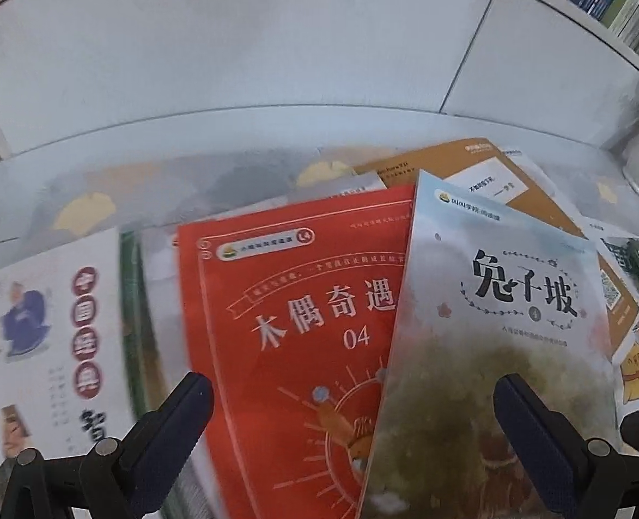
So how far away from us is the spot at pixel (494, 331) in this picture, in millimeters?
161
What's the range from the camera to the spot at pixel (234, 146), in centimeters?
25.0
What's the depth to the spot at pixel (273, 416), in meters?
0.136
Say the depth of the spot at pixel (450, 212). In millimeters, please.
201
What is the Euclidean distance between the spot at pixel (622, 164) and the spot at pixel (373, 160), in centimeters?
49.7
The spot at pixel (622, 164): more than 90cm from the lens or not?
Nope.
